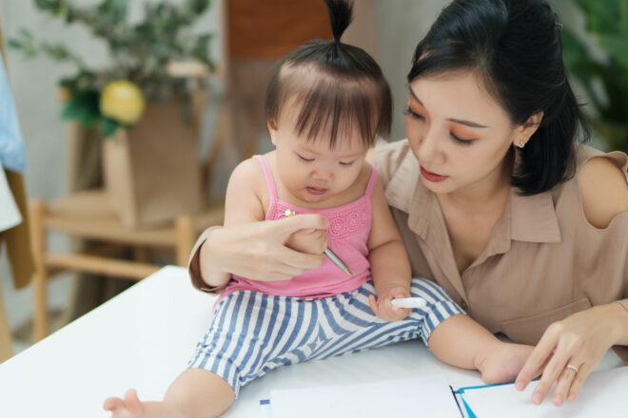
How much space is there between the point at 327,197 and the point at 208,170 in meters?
2.11

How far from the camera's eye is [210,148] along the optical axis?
142 inches

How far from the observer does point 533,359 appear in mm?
1077

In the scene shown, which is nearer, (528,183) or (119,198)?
(528,183)

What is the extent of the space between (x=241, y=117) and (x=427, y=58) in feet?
6.06

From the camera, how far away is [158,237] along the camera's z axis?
2.81m

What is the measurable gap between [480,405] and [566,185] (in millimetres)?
411

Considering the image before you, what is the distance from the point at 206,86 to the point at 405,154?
5.08ft

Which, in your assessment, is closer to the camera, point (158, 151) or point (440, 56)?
point (440, 56)

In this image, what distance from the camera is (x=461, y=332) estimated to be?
47.2 inches

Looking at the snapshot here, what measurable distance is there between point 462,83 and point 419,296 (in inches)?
13.0

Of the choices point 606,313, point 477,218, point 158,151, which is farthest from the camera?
point 158,151

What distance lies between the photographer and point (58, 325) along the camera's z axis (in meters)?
3.39

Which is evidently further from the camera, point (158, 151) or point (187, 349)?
point (158, 151)

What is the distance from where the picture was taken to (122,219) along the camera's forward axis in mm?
2865

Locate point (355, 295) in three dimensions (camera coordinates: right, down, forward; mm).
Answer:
(61, 128, 1249)

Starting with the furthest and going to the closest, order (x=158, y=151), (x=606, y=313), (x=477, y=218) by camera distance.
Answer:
(x=158, y=151), (x=477, y=218), (x=606, y=313)

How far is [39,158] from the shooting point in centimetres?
371

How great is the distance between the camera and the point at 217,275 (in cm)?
123

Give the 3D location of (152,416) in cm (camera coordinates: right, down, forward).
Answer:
(-18, 24, 98)

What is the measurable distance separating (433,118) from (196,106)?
5.84ft

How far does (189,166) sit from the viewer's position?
9.32ft

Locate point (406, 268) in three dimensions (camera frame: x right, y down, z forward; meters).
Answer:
(0.14, 0.09, 1.29)
